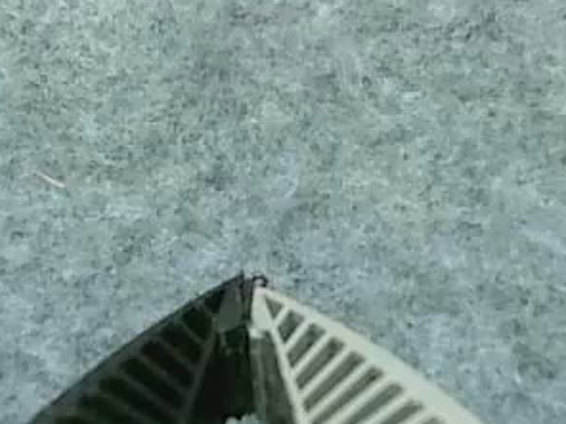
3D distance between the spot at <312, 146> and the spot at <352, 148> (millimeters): 6
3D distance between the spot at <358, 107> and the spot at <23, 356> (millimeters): 67
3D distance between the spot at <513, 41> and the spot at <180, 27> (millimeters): 54
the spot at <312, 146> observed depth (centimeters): 14
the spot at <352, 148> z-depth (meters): 0.14
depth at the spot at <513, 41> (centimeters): 14
